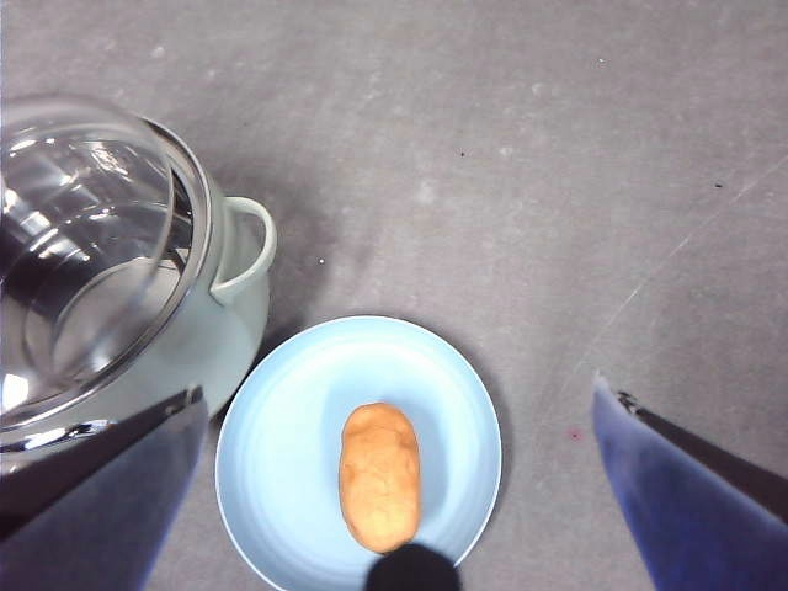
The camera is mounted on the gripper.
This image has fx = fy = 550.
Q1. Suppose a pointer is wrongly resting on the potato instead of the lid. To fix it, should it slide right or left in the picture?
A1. left

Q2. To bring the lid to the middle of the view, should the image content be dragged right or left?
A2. right

